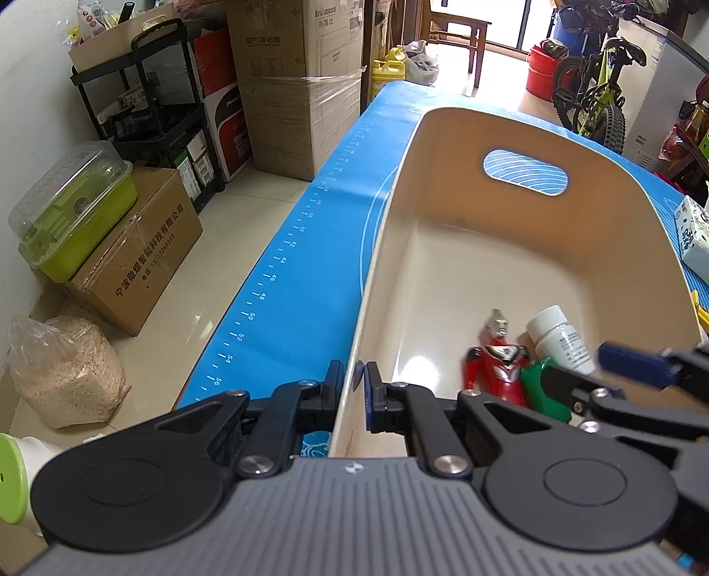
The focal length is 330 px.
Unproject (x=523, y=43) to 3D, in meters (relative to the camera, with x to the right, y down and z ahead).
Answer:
(1.477, -2.180, 2.015)

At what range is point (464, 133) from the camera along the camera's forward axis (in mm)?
231

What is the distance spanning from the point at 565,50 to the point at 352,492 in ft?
7.269

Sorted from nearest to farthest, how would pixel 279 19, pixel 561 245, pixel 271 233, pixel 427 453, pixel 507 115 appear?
pixel 427 453, pixel 561 245, pixel 507 115, pixel 279 19, pixel 271 233

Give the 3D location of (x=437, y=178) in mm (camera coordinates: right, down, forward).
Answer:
(69, -95, 264)

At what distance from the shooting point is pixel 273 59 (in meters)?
0.681

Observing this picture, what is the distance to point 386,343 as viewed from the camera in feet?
0.738

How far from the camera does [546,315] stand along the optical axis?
0.676 feet

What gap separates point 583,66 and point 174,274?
67.35 inches

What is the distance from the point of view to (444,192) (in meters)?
0.274

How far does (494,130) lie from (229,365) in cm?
27.1

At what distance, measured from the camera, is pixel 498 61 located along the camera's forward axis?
1.954m

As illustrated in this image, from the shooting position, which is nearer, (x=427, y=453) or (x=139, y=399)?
(x=427, y=453)

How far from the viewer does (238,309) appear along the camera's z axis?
9.66 inches

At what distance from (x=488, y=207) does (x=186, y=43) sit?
832 mm

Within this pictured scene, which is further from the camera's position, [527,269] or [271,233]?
[271,233]

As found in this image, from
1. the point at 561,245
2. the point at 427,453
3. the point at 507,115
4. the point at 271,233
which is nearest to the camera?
the point at 427,453

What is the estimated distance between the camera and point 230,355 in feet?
0.737

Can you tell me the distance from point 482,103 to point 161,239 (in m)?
0.774

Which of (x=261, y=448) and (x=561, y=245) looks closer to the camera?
(x=261, y=448)

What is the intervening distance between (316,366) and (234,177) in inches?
39.52

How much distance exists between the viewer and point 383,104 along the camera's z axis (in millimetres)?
443

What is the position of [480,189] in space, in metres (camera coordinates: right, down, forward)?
(0.110, -0.088, 0.267)
